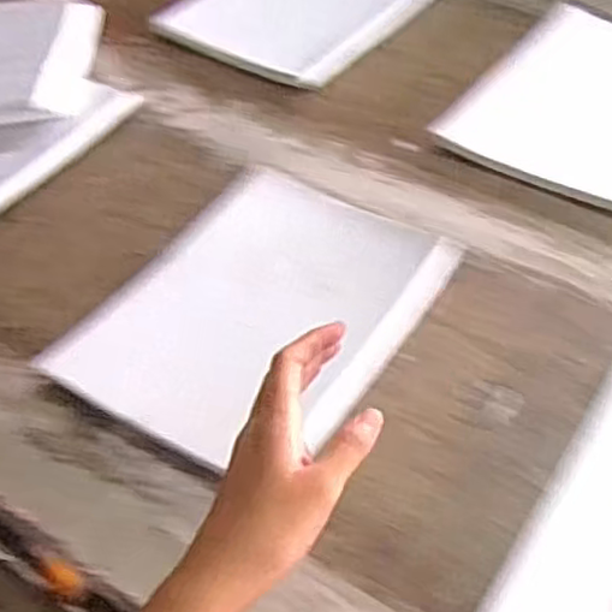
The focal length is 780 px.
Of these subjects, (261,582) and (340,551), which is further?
(340,551)

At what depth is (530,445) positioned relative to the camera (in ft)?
1.716

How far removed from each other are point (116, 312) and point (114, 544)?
0.610ft

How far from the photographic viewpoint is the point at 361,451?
363mm

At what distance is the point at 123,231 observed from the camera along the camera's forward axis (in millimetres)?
743

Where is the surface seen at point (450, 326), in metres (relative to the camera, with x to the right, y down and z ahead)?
(0.114, 0.016, 0.604)

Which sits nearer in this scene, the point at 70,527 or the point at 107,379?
the point at 70,527

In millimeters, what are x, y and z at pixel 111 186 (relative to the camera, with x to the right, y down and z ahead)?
(-180, -111, 772)

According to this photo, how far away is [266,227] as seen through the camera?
0.680 metres

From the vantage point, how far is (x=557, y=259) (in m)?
0.643

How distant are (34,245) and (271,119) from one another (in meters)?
0.258

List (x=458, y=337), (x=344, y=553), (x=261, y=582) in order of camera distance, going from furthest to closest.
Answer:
(x=458, y=337) > (x=344, y=553) > (x=261, y=582)

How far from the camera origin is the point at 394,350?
0.595m

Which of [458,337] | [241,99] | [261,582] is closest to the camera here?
[261,582]

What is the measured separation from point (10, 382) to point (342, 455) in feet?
1.206

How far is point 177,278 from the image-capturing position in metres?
0.653

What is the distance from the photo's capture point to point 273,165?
2.537 feet

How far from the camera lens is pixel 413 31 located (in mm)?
890

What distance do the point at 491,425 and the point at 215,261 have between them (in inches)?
10.44

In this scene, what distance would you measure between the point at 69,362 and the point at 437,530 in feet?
0.973

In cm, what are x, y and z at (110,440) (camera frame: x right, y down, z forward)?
(-14.1, 9.9, 59.1)

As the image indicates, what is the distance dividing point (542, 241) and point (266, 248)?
0.237 metres

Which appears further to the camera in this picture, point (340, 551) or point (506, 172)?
point (506, 172)
